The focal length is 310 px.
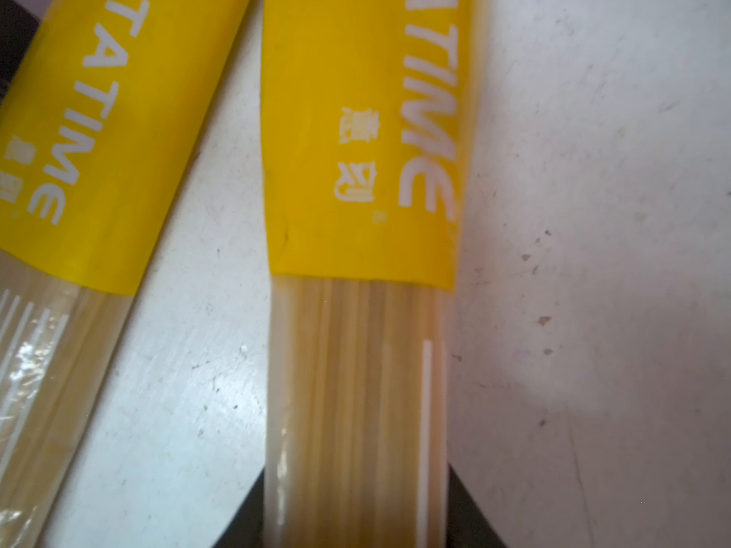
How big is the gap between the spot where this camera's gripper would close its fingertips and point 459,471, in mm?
39

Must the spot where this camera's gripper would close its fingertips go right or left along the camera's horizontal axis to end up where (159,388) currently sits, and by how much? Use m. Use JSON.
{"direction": "left", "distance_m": 0.076}

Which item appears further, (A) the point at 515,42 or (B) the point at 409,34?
(A) the point at 515,42

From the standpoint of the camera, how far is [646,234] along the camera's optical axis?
0.105m

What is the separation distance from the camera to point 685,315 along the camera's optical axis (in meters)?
0.101

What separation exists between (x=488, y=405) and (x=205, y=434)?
0.103 m

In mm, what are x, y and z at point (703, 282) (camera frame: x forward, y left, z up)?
(102, -105, -2)

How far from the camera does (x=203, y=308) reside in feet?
0.392

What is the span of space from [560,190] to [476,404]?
0.075 m

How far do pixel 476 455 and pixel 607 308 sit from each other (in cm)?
6.2

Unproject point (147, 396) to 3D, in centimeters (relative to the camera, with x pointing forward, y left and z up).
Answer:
(11.9, 8.7, -4.6)

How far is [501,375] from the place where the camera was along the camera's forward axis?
105 mm

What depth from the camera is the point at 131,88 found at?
0.107 meters

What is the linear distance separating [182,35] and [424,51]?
93mm

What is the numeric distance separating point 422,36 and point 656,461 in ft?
0.436

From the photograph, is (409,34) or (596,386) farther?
(596,386)

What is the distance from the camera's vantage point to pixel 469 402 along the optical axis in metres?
0.105

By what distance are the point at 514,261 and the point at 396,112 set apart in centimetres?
6.5

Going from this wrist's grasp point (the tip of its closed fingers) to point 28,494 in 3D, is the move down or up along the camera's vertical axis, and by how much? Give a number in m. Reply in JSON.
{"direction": "down", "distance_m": 0.026}

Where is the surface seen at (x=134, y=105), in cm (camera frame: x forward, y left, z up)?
(10.7, 8.4, 5.8)

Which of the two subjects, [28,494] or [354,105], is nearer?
[354,105]

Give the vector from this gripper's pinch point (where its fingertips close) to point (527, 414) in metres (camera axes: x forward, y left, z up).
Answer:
(0.008, -0.058, 0.007)

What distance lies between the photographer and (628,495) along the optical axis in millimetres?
97

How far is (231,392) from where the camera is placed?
0.115 meters

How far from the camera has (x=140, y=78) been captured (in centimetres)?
10.7
